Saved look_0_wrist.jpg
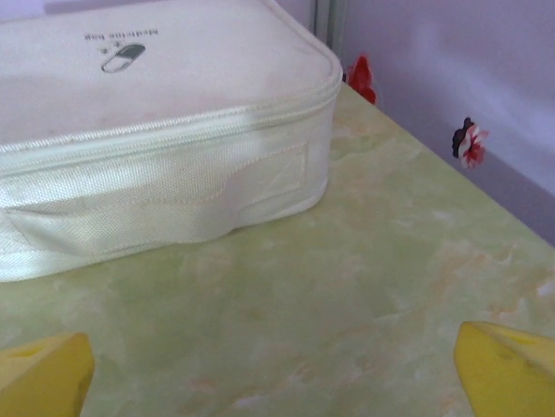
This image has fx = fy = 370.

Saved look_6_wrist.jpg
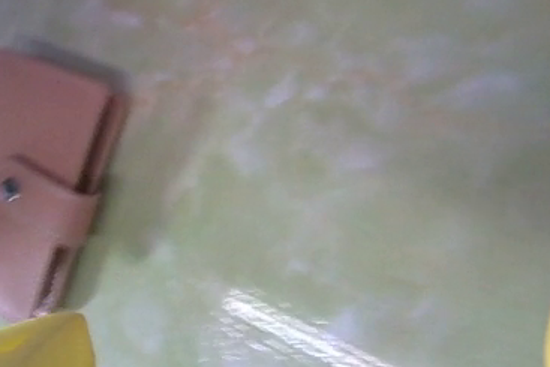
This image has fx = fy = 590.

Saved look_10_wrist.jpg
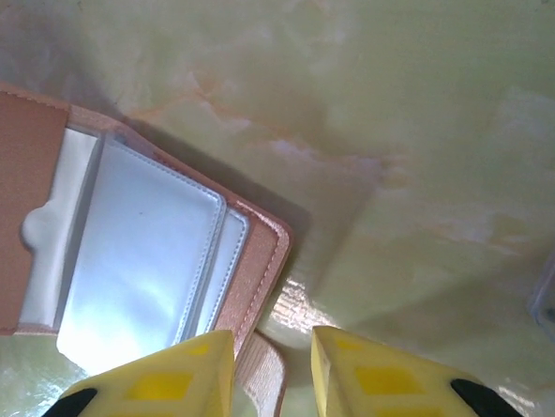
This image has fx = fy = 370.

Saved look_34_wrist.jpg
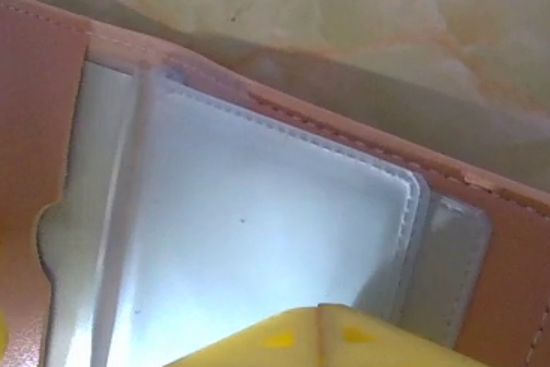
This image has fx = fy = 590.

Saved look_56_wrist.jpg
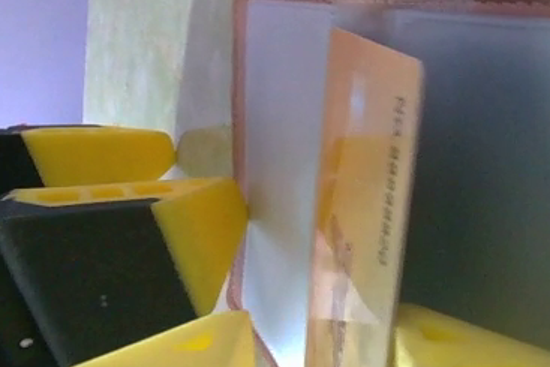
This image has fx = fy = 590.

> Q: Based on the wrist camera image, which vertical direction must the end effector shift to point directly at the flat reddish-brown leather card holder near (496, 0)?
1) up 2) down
1
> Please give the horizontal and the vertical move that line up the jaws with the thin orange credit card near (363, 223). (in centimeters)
Right 0.7 centimetres, up 1.9 centimetres.
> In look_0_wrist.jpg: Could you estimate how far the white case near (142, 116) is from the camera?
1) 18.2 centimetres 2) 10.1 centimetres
1
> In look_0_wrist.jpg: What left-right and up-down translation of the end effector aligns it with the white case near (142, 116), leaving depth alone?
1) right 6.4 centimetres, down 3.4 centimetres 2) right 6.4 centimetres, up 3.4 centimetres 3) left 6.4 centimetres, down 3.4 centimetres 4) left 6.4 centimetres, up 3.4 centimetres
4
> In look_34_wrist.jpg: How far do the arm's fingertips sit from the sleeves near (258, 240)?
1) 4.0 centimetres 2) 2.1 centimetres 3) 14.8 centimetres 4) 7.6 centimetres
2
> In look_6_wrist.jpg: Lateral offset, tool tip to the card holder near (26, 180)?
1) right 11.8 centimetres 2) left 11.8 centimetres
2
